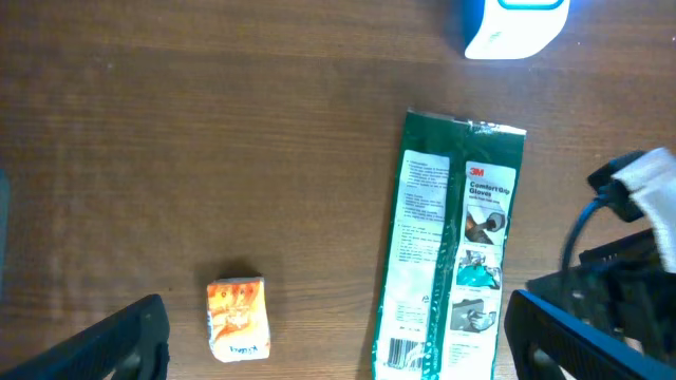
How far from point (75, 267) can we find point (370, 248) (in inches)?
11.59

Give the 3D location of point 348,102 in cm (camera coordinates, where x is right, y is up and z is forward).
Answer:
(0.9, 9.6, 37.4)

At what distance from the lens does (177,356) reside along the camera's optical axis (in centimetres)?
33.9

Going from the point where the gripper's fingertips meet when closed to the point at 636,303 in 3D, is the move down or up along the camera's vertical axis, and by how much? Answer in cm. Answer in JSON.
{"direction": "down", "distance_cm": 3.7}

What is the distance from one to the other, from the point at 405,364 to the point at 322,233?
6.37 inches

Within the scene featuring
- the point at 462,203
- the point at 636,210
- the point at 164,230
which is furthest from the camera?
the point at 462,203

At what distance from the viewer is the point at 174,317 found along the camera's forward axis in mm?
341

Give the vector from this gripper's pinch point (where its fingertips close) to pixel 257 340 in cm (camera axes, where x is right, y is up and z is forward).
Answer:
(-7.7, -10.9, 22.9)

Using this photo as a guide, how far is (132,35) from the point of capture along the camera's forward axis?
1.150 feet

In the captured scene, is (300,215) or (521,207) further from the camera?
(521,207)

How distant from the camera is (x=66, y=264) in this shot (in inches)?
13.06

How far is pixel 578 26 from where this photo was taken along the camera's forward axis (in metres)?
0.413

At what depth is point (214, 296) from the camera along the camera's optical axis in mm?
323

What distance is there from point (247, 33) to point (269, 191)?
6.75 inches

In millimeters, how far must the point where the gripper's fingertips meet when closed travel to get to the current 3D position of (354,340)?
294

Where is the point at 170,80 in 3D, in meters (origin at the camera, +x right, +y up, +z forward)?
(-0.175, 0.114, 0.353)

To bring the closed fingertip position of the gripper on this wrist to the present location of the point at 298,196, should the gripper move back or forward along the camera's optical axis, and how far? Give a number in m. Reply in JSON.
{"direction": "forward", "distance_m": 0.267}

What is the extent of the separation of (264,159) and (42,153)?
21.6 centimetres

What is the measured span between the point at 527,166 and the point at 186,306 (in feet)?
1.322

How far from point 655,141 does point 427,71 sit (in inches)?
11.85

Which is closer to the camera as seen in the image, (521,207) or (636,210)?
(636,210)

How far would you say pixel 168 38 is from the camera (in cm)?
35.5

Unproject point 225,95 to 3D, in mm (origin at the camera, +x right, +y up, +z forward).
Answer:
(-119, 100, 359)

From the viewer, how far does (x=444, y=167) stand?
14.85 inches

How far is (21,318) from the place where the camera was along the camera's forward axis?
1.065ft

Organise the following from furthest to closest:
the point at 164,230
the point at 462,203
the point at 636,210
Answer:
the point at 462,203 > the point at 164,230 > the point at 636,210
